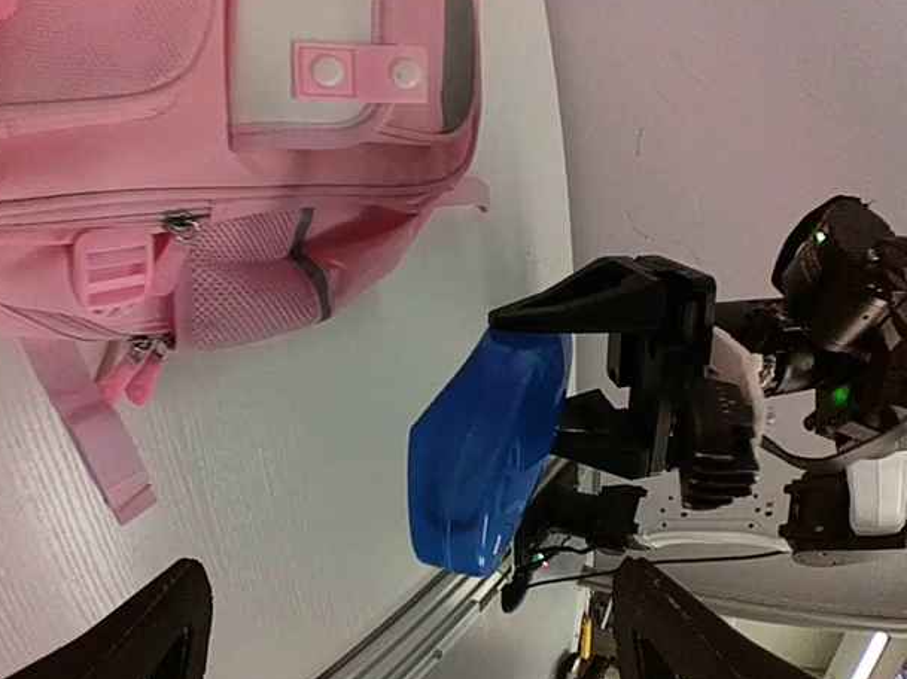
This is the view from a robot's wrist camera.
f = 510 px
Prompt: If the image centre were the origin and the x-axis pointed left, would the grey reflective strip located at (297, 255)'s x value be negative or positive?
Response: Positive

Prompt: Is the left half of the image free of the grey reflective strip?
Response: No

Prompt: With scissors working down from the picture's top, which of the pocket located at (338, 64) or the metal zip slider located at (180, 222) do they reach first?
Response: The pocket

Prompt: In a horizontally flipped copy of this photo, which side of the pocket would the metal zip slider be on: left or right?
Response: Right

